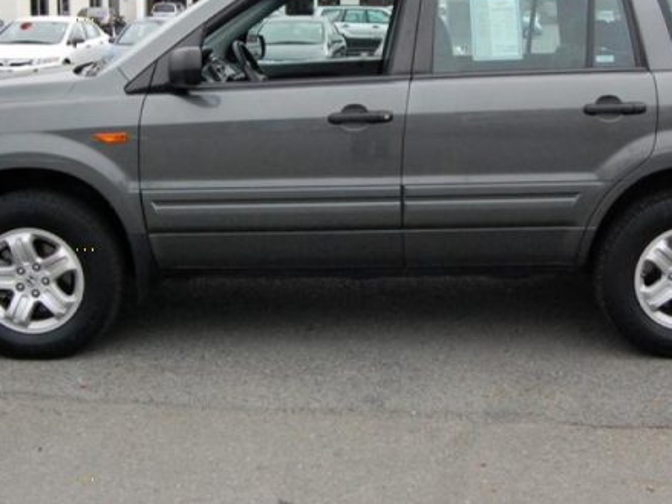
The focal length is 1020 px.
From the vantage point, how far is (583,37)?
4.67 m

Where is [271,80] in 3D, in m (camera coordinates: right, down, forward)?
(-0.31, -0.83, 4.87)

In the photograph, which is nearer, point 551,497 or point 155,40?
point 551,497

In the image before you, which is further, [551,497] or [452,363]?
[452,363]

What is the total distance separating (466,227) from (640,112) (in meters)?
0.96

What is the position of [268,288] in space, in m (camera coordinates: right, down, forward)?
(-0.39, 0.21, 6.04)

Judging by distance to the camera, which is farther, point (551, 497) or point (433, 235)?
point (433, 235)

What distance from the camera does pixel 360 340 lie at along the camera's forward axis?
516 centimetres

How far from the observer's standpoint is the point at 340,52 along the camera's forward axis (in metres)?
5.42

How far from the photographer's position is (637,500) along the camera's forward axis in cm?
352

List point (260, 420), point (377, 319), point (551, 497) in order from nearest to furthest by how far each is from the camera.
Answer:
point (551, 497) → point (260, 420) → point (377, 319)

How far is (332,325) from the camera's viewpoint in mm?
5386

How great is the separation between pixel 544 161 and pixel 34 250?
241 cm

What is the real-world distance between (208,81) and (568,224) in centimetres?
183

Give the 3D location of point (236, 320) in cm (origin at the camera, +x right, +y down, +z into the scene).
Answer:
(-53, 36, 550)

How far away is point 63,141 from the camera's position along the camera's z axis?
469cm

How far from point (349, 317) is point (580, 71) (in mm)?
1820

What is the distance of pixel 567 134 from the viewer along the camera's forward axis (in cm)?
460

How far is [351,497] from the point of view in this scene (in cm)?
359

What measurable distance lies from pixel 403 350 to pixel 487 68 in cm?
143

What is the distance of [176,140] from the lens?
466cm

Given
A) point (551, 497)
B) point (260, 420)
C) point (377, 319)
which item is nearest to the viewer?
point (551, 497)

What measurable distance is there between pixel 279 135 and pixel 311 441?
1.41 metres
